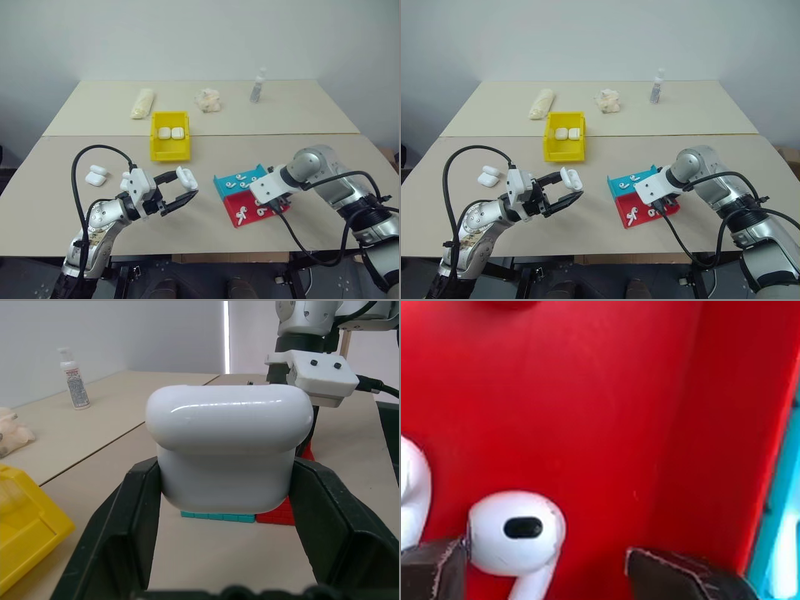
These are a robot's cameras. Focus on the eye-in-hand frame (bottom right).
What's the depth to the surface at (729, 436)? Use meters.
0.098 meters.

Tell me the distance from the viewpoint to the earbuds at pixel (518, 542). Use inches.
4.0 inches.

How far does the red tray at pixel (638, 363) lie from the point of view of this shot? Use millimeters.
110 millimeters.

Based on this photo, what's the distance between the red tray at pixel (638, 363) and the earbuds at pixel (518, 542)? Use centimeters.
3.8 centimeters.

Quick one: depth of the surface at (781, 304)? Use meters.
0.092 meters.

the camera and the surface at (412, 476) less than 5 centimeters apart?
No.

